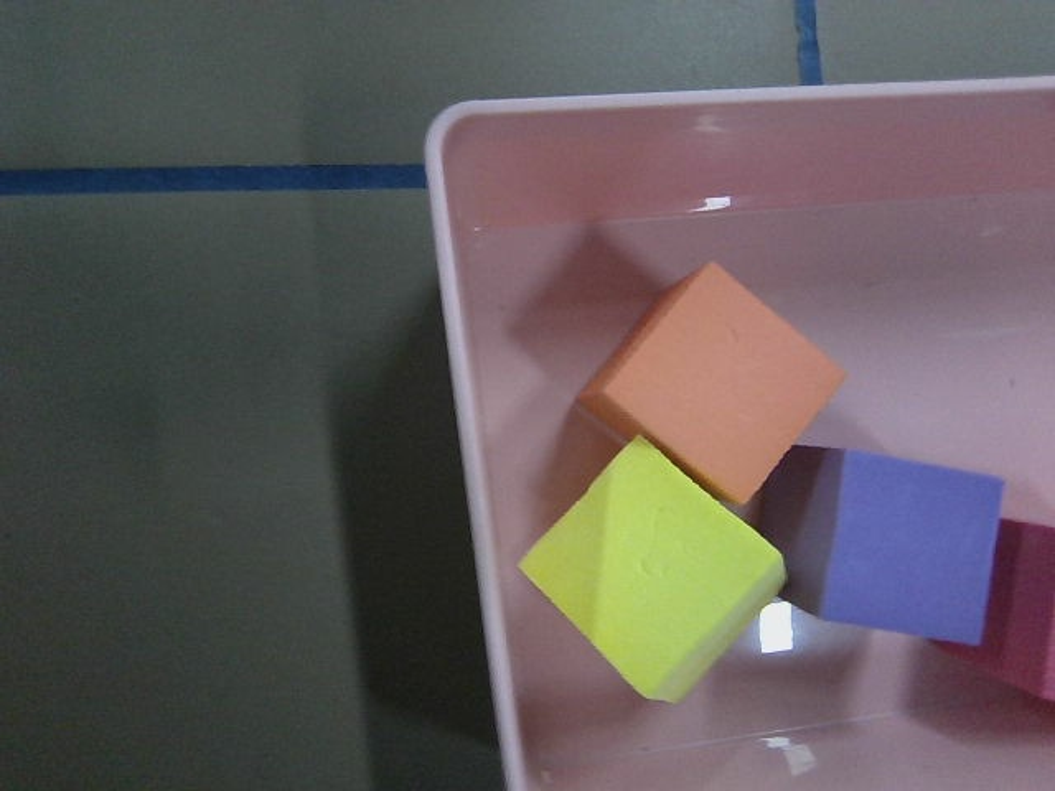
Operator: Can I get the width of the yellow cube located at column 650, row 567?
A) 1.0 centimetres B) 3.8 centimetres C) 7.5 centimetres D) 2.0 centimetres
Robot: C) 7.5 centimetres
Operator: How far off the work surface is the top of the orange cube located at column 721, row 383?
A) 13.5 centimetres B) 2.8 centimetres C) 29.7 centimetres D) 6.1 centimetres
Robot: D) 6.1 centimetres
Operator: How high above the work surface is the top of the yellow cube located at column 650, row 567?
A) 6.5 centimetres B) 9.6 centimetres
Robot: A) 6.5 centimetres
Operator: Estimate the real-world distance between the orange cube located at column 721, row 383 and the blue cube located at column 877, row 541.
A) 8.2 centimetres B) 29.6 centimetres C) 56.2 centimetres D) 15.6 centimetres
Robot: A) 8.2 centimetres
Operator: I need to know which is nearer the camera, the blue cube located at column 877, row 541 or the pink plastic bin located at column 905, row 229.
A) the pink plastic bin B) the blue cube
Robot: B) the blue cube
